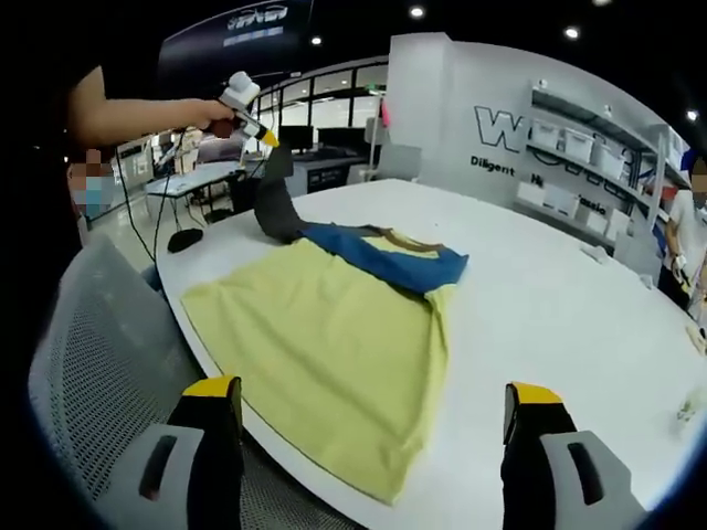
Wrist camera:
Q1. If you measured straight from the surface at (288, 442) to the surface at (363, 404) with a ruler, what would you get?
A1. Roughly 7.4 cm in a straight line.

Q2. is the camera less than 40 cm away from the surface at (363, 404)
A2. Yes

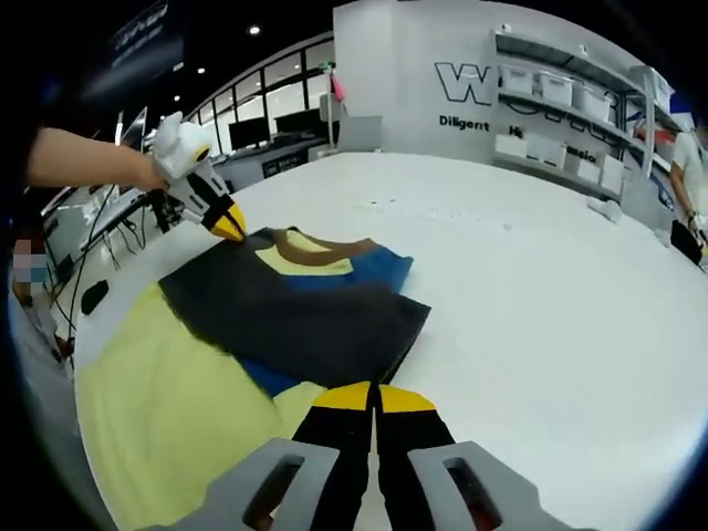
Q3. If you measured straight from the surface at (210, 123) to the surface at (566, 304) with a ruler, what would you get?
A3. Roughly 654.0 cm in a straight line.

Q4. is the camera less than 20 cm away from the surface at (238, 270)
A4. No

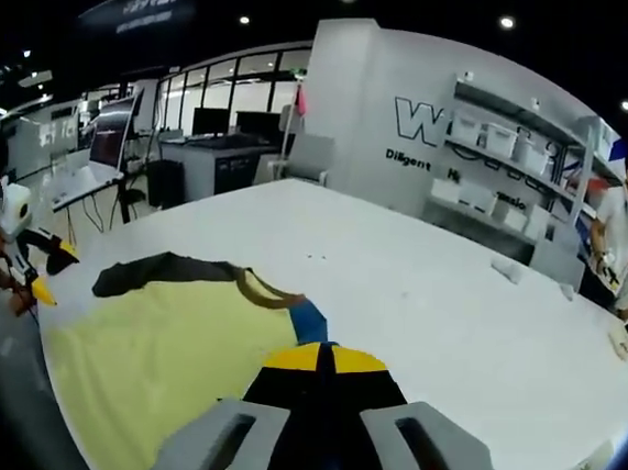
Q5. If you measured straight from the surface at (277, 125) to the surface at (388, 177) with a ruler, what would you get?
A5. Roughly 171.2 cm in a straight line.

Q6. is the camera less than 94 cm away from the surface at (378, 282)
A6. Yes

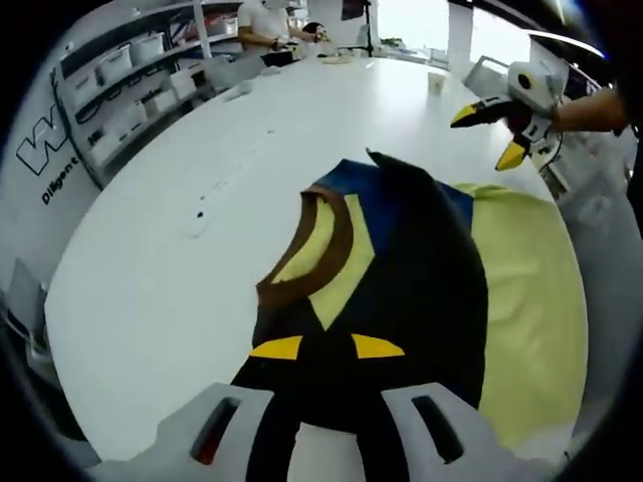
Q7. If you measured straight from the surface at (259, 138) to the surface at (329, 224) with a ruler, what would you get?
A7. Roughly 26.8 cm in a straight line.

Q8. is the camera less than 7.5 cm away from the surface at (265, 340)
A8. No

